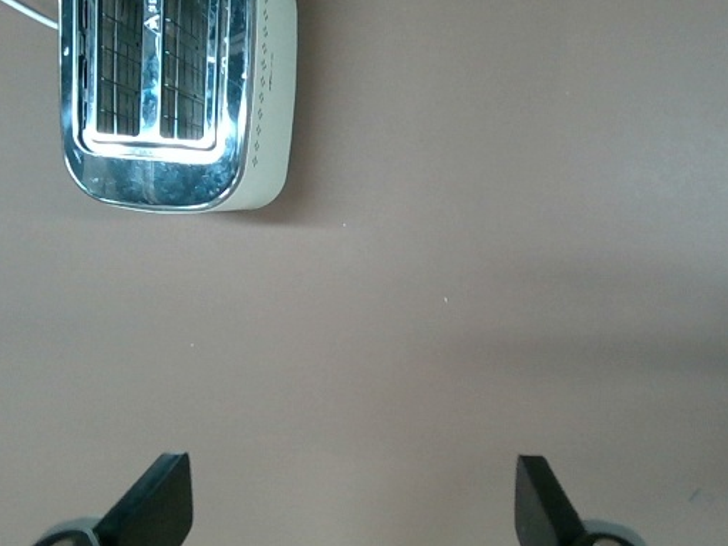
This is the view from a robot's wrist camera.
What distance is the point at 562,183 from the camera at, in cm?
58.8 cm.

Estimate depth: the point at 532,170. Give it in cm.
58.9 cm.

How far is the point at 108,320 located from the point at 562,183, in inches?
21.2 in.

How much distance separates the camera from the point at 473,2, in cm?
57.2 cm.

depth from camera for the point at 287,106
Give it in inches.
22.0 in.

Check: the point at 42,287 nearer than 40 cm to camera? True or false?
False.

